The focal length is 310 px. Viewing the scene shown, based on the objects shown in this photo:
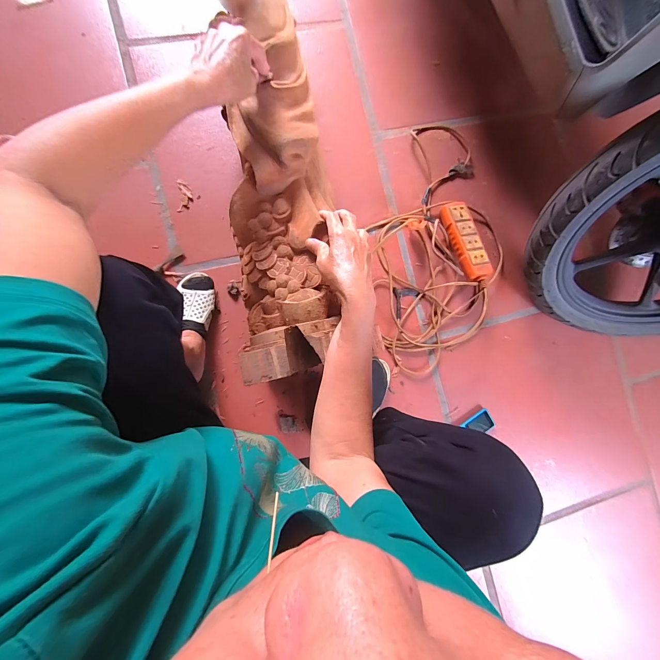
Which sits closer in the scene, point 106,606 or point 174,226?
point 106,606

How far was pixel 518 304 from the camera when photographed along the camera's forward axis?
77.1cm

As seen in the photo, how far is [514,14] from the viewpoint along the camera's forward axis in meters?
0.506

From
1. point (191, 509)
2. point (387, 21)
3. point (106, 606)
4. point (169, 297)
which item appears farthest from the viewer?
point (387, 21)

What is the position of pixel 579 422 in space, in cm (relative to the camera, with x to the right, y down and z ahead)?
(65.5, 24.2, 80.2)

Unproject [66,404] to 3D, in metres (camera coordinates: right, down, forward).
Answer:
(-0.122, 0.034, 0.142)

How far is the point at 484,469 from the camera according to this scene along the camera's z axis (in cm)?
29.1

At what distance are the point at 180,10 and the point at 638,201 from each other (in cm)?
104.9

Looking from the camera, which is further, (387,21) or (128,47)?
(387,21)

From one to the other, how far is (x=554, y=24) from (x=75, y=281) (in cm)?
69.8

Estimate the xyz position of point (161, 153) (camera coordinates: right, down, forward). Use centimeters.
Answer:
(-37.1, -38.9, 67.3)

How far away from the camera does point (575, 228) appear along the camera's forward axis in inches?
22.27

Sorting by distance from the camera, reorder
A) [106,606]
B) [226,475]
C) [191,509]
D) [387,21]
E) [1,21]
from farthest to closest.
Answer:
[387,21] → [1,21] → [226,475] → [191,509] → [106,606]

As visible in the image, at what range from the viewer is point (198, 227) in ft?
2.247

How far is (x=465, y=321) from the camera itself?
2.449 ft

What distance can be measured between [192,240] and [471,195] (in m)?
0.697

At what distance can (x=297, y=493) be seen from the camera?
304 mm

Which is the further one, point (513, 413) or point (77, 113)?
point (513, 413)

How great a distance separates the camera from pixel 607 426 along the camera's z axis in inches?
32.02

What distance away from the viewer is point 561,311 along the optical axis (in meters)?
0.718

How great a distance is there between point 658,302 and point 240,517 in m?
0.940

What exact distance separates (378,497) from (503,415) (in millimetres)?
607

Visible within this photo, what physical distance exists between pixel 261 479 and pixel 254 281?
0.284m
